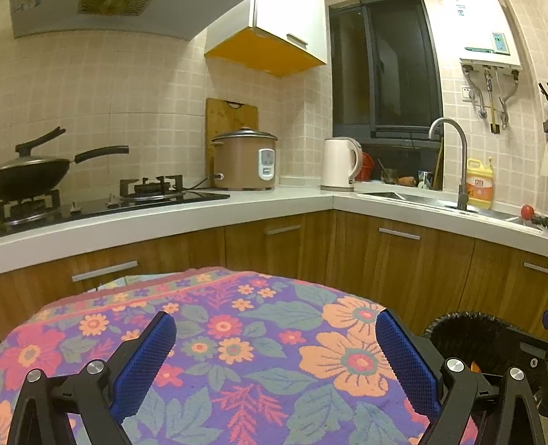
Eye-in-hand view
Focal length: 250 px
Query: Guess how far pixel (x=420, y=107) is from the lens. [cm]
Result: 113.8 centimetres.
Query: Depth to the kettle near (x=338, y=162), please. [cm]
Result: 107.0 centimetres.
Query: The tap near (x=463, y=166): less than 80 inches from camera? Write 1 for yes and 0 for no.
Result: 1
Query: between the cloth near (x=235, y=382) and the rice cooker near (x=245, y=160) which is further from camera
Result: The rice cooker.
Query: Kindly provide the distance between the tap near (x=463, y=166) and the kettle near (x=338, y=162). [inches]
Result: 22.8 inches.
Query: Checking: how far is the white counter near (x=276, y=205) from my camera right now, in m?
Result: 0.713 metres.
